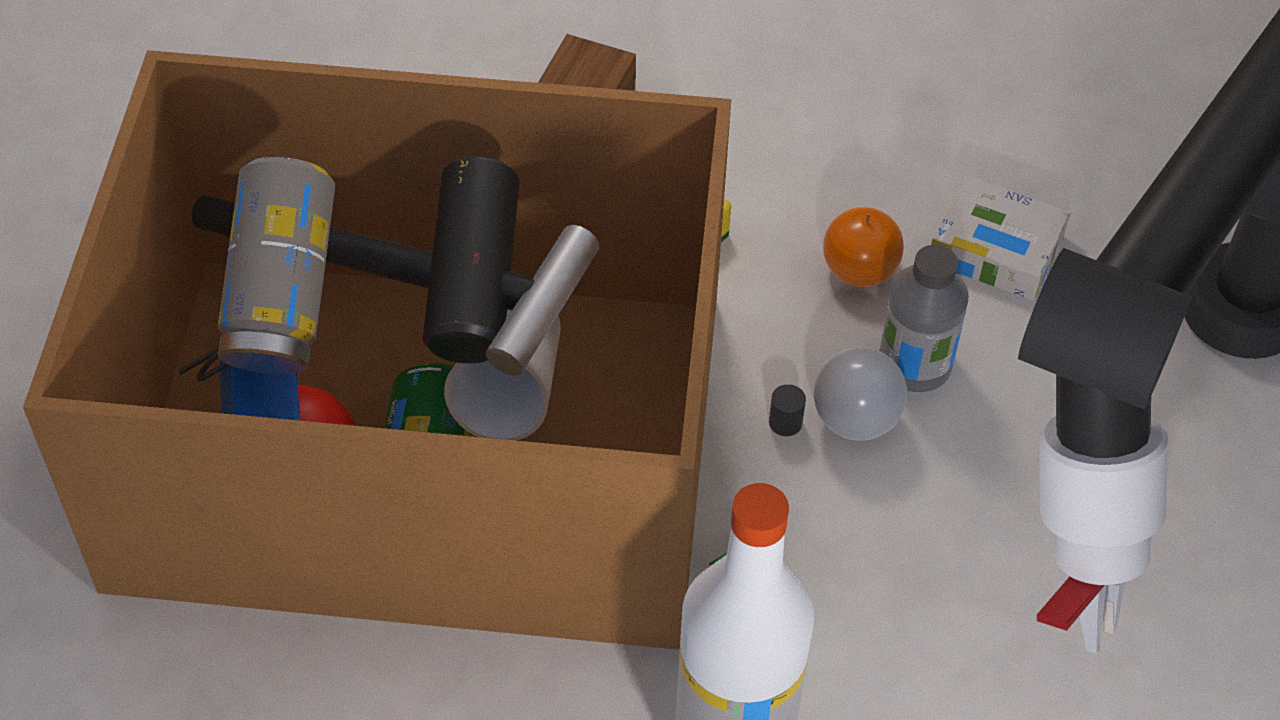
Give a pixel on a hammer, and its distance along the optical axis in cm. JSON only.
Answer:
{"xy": [415, 268], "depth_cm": 134.3}

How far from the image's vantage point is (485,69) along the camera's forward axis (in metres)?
1.672

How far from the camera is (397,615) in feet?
4.439

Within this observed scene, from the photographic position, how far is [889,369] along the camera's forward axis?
4.649 feet

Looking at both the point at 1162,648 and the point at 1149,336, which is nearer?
the point at 1149,336

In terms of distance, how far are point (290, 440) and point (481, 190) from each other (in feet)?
0.775

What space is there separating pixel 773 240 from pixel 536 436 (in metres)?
0.260

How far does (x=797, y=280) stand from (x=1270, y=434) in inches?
14.40

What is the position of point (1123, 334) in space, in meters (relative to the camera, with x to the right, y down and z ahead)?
(0.265, -0.014, 1.100)

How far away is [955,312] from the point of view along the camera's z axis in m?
1.417

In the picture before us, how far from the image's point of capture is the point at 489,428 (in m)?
1.376

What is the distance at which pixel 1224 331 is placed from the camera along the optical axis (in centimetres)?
148.6

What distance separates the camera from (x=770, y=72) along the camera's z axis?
65.93 inches

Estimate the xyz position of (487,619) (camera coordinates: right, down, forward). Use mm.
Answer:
(-102, 174, 1345)

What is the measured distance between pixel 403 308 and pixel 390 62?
264 millimetres

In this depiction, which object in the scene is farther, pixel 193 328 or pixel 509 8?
pixel 509 8

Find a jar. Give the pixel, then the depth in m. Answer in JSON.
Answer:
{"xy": [275, 265], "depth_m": 1.275}

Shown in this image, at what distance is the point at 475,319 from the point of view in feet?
4.235

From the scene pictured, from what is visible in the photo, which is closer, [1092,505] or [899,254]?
[1092,505]
